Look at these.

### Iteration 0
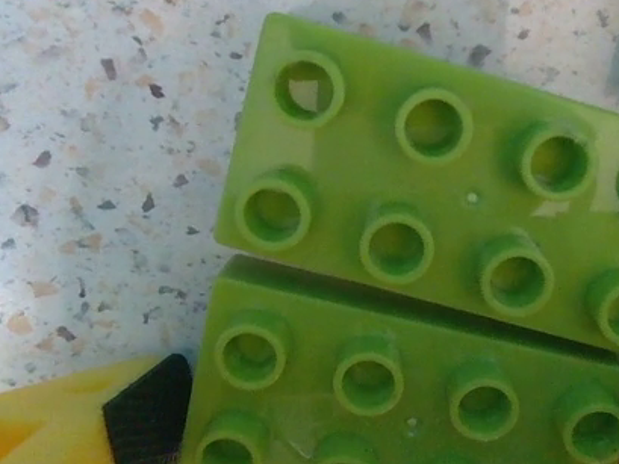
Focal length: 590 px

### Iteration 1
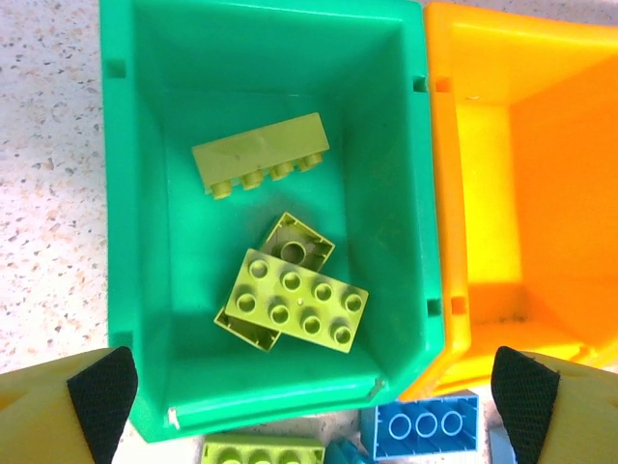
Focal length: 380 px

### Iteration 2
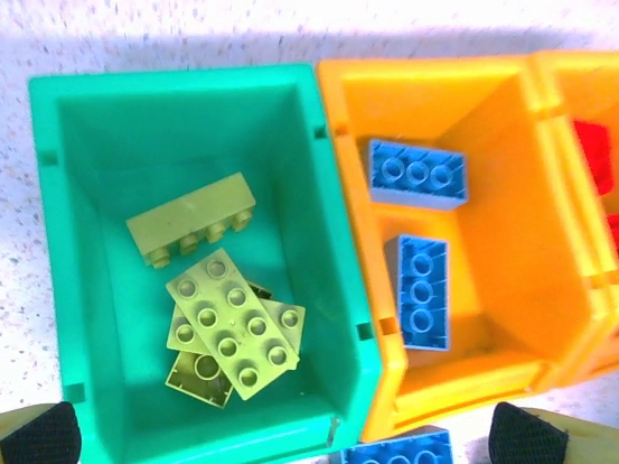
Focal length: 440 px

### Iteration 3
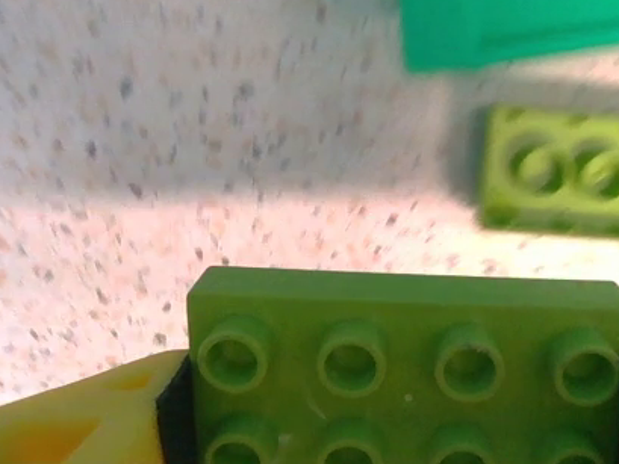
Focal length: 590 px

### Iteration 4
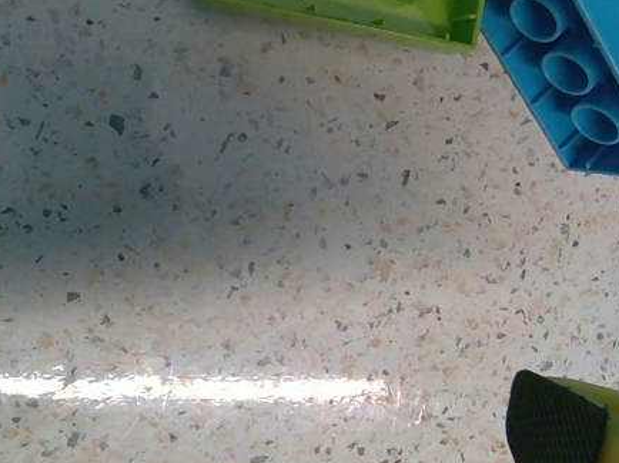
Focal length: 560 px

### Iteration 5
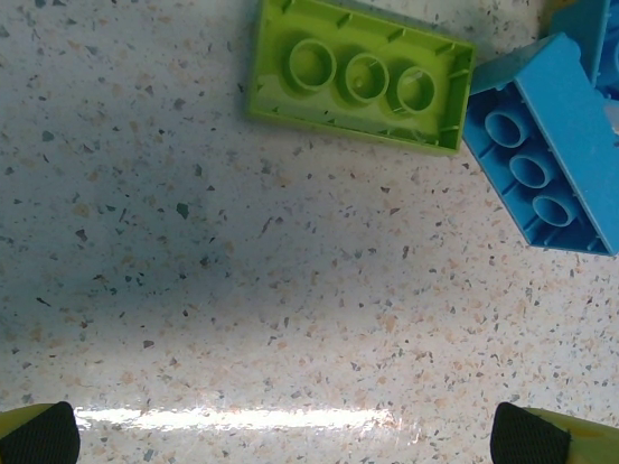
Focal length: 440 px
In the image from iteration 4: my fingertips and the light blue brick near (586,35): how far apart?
10.8 cm.
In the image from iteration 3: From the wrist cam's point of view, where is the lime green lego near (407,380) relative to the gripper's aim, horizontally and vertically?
0.0 cm right and 0.8 cm up.
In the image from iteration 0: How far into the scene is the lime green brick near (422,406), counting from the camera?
8.0 cm.
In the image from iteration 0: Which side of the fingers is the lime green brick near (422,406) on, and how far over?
0.2 cm right.
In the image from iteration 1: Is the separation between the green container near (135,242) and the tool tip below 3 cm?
No.
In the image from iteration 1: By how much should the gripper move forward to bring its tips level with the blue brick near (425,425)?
6.9 cm.
